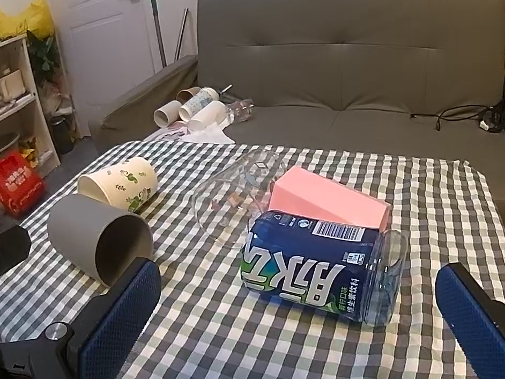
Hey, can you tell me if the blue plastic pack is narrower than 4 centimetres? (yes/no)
No

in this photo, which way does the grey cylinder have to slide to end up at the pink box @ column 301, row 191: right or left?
Right

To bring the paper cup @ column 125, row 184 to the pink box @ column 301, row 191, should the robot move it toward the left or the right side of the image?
Right

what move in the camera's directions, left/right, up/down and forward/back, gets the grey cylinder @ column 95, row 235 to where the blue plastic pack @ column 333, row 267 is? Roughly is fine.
18 centimetres right, 1 centimetre down, 2 centimetres back

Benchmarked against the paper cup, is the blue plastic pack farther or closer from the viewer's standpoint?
Closer

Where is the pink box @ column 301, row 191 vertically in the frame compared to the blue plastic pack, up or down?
Up

